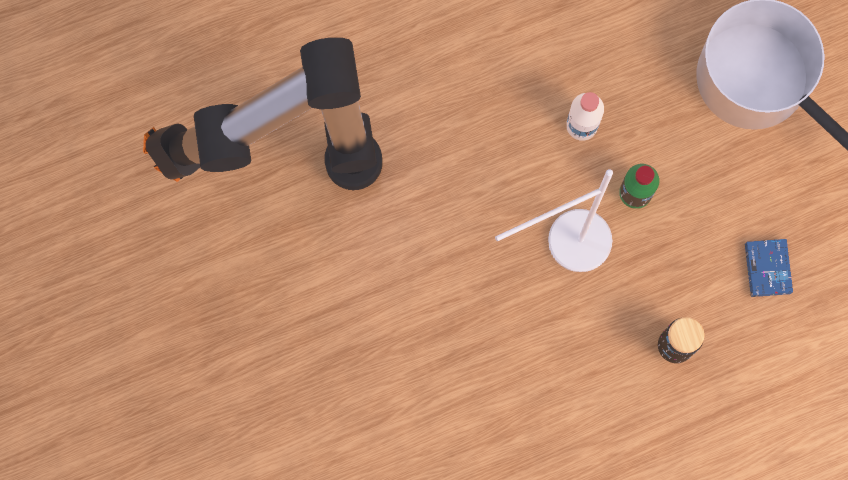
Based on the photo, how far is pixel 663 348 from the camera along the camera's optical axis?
106.87 inches

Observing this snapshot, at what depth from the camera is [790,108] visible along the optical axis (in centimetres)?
274.4

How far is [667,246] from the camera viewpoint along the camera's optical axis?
2806 millimetres

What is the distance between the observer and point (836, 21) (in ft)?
9.475

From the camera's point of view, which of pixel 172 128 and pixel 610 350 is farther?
pixel 610 350

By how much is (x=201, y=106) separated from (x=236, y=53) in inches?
4.46

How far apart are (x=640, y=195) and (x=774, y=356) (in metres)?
0.357

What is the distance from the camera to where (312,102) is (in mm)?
2321

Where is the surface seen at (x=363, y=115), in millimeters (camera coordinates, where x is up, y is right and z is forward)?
(205, -99, 2695)

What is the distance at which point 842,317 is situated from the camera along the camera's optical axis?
2.779 m

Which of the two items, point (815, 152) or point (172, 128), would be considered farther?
point (815, 152)

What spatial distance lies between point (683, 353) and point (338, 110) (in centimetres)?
70.5

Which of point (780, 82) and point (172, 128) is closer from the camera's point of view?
point (172, 128)

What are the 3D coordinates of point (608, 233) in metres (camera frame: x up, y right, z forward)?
(0.011, 0.315, 2.796)

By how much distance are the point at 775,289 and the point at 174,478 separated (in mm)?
1057

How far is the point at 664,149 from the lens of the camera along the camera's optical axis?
2841 millimetres

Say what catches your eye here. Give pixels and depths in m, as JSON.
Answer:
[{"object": "box", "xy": [768, 268], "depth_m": 2.775}, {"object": "jar", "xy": [681, 340], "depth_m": 2.644}]

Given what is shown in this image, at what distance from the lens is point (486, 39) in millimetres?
2884
